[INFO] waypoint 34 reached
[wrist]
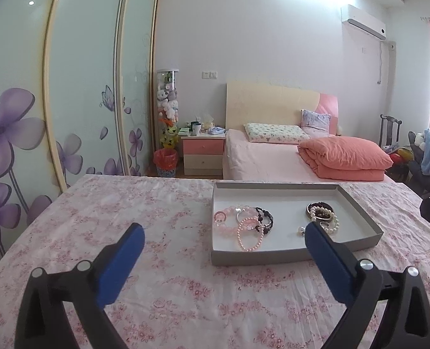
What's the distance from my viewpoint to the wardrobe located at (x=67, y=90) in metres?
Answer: 0.75 m.
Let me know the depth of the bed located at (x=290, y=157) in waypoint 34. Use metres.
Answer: 1.55 m.
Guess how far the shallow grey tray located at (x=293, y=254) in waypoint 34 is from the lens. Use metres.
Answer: 0.26 m.
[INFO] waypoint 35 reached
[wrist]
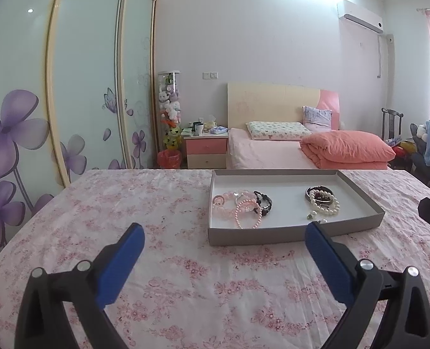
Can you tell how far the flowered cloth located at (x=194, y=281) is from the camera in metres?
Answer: 0.22 m.
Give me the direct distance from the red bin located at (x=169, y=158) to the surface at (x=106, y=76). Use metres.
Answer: 1.05 m.
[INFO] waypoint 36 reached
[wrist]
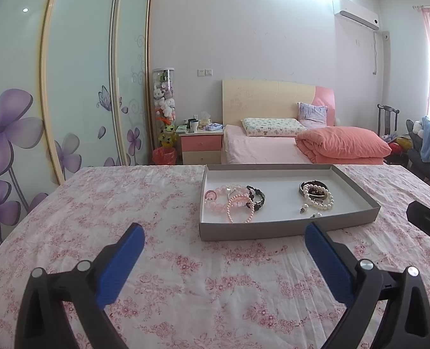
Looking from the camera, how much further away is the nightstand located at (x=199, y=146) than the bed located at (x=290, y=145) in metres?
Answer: 0.42 m.
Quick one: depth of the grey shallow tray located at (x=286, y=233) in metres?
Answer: 0.27 m.
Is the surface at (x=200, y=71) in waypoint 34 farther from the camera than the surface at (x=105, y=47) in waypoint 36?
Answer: Yes.
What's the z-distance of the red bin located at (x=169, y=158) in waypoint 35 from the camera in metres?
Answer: 1.98 m.
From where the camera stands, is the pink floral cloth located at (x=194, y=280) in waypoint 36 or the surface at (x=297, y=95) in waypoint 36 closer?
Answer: The pink floral cloth located at (x=194, y=280) in waypoint 36.
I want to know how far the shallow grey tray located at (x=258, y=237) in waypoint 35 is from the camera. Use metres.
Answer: 0.27 m.
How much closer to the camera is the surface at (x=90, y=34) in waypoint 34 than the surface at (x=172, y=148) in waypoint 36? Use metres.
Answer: 1.35 m.
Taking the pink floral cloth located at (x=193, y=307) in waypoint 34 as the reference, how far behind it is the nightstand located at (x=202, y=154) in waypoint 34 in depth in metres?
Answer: 1.88 m.
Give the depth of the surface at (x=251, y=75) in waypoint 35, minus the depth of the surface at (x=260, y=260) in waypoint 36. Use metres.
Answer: 1.83 m.
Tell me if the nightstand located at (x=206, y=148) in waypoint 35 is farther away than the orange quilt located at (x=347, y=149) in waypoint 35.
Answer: Yes.
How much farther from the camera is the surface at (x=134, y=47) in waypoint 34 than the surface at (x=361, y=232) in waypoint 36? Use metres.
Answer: 1.18 m.
